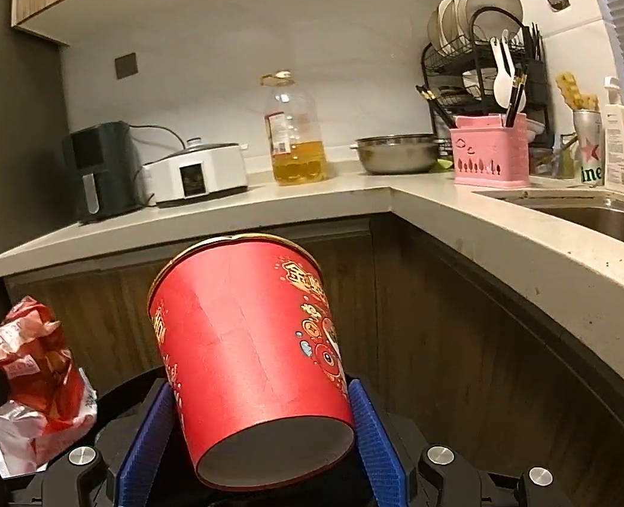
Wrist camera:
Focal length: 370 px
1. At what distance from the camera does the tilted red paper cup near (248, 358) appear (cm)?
about 10.3 centimetres
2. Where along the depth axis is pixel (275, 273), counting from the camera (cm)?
about 13.6 centimetres
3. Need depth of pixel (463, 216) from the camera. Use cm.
about 36.2 centimetres
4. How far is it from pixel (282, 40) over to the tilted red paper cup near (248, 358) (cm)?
about 127.9 centimetres
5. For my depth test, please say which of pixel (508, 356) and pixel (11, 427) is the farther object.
pixel (508, 356)
